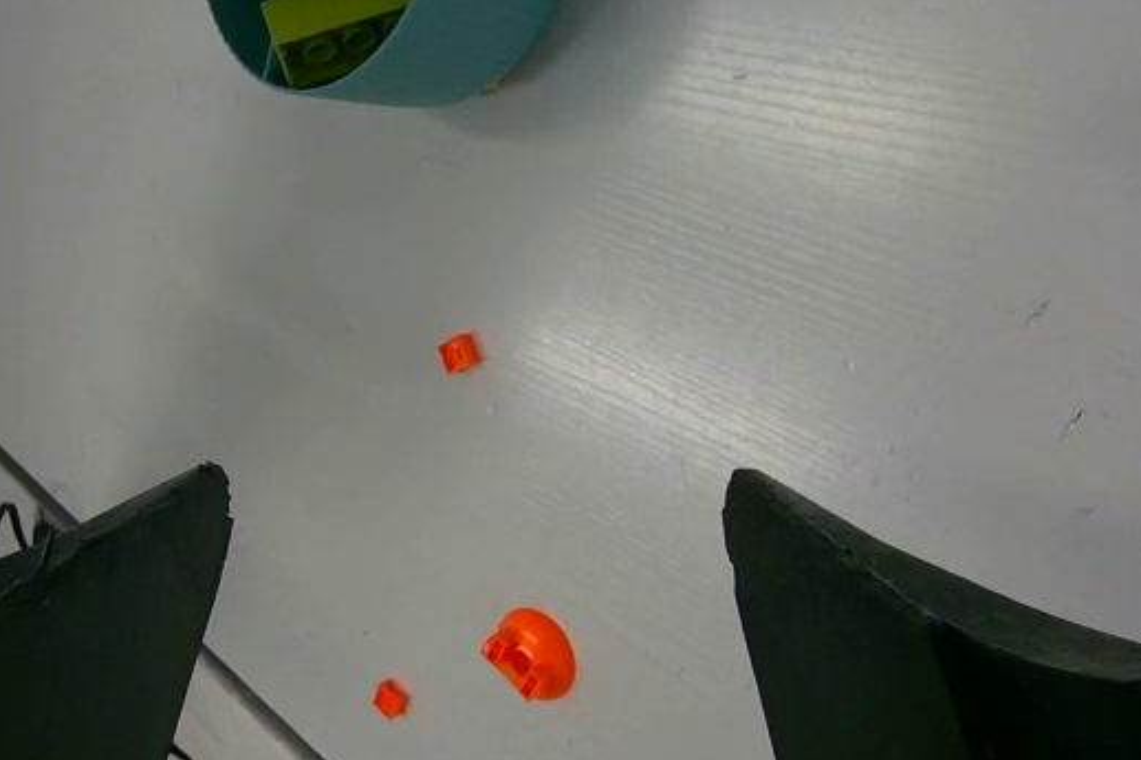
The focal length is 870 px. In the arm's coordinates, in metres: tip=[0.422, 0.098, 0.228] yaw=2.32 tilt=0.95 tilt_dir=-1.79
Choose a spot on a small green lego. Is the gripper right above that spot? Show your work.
Small green lego: pixel (327, 27)
Where the gripper would land: (863, 363)
Error right in the image ~ -0.171 m
Error up in the image ~ 0.125 m
Image right, in the arm's axes = (cos(yaw), sin(yaw)) = (cos(2.32), sin(2.32)) = (-0.681, 0.732)
Image up, in the arm's axes = (-sin(yaw), cos(yaw)) = (-0.732, -0.681)
Move = error right * image right + error up * image up = -0.171 * (-0.681, 0.732) + 0.125 * (-0.732, -0.681) = (0.025, -0.210) m
New position = tip + move = (0.422, 0.098) + (0.025, -0.210) = (0.447, -0.112) m
Length of the move = sqrt(0.025**2 + (-0.210)**2) = 0.211 m
Lined up (within 0.02 m)? 0.211 >= 0.02, so no
